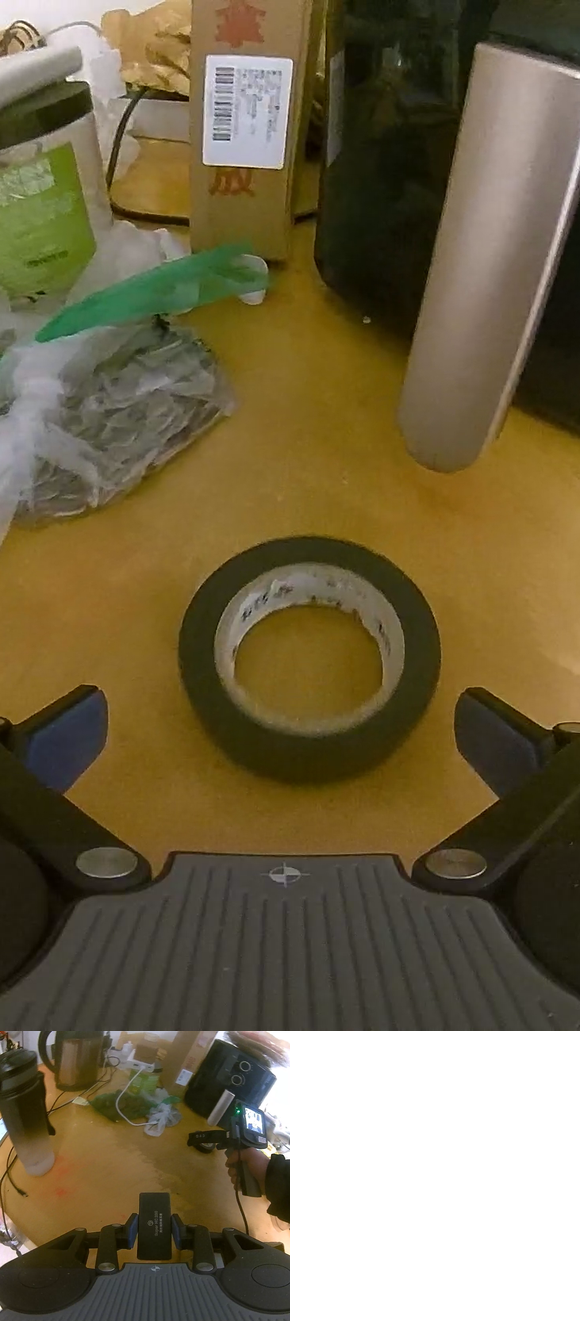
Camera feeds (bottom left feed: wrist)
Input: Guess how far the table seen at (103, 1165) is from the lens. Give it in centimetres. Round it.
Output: Its depth is about 33 cm.
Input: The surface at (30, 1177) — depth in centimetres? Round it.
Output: Around 28 cm.
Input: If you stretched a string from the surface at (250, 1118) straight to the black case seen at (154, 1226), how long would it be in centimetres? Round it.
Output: That's roughly 28 cm.
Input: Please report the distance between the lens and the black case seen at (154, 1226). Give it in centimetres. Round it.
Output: That's 13 cm.
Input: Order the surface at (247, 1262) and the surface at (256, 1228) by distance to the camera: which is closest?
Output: The surface at (247, 1262) is nearer.
